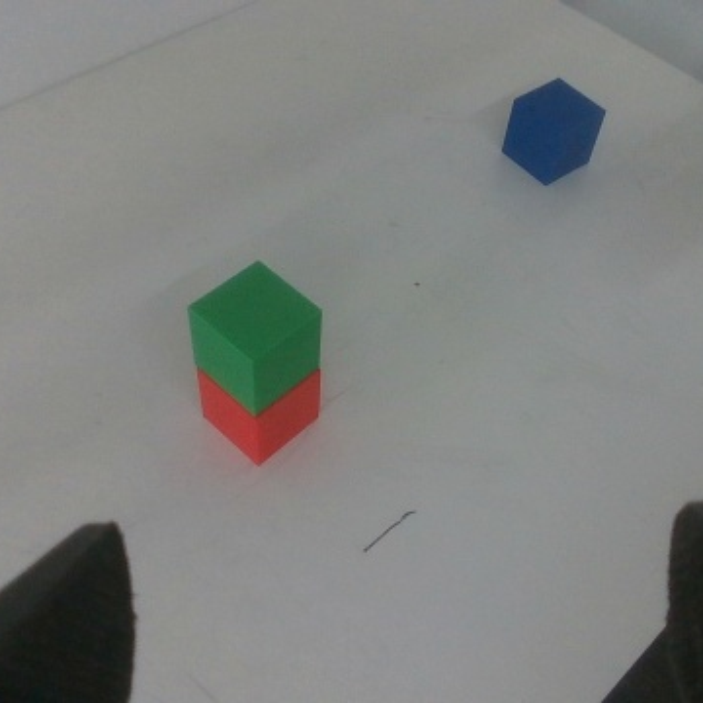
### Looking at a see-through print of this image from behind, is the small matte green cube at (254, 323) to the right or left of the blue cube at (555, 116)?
right

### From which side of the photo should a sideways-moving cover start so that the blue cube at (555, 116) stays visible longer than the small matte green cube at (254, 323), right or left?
left

